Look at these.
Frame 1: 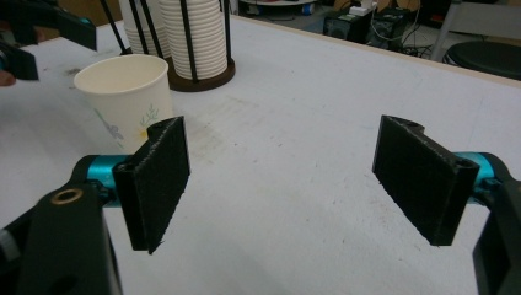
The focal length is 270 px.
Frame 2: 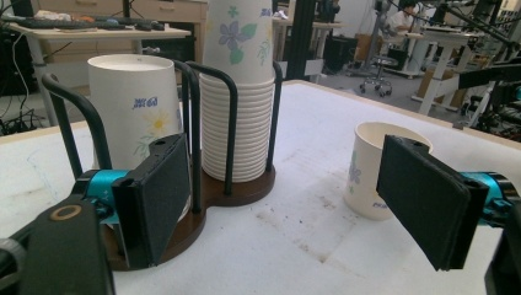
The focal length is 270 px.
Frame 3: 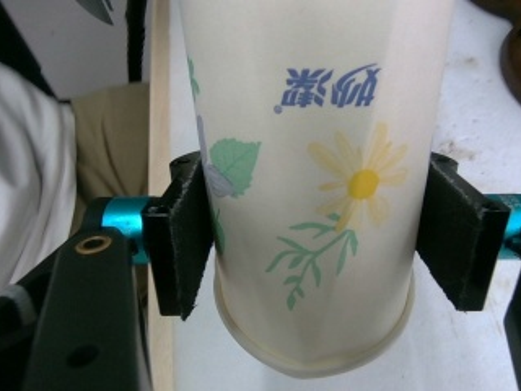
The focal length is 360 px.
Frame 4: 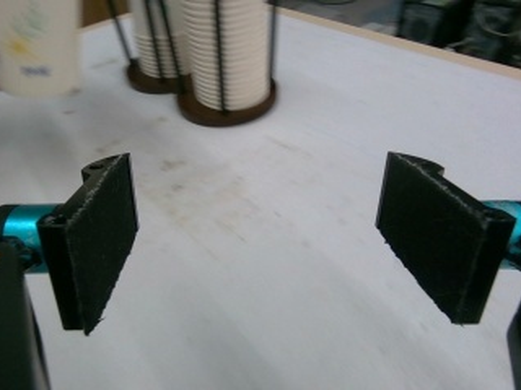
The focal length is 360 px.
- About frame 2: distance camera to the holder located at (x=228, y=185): 0.258 metres.
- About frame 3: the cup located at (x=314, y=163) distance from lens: 0.071 metres.
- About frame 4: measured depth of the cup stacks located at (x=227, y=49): 0.298 metres.
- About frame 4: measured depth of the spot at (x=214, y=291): 0.212 metres.
